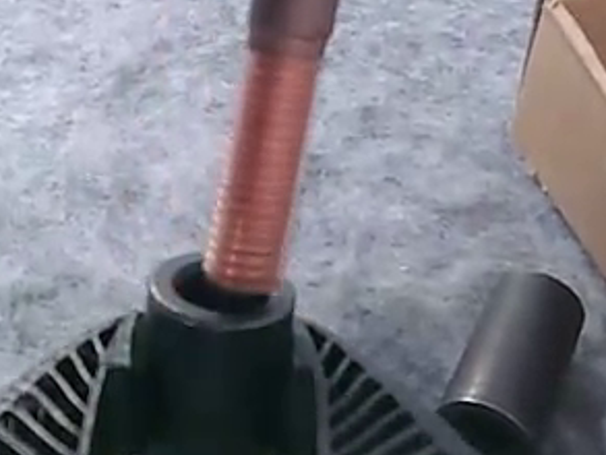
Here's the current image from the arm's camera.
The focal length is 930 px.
more distant of the loose black sleeve @ column 516, row 367 / the surface at column 269, row 110: the loose black sleeve @ column 516, row 367
direct distance the bolt @ column 276, row 118–the loose black sleeve @ column 516, row 367: 83 mm
est. distance the surface at column 290, row 77 to the upright black sleeve @ column 205, row 418: 42 mm
the surface at column 534, row 280 depth value: 181 mm
far object the surface at column 46, row 123 vs the upright black sleeve @ column 205, row 418: the surface at column 46, row 123
the bolt @ column 276, row 118 camera depth: 104 mm
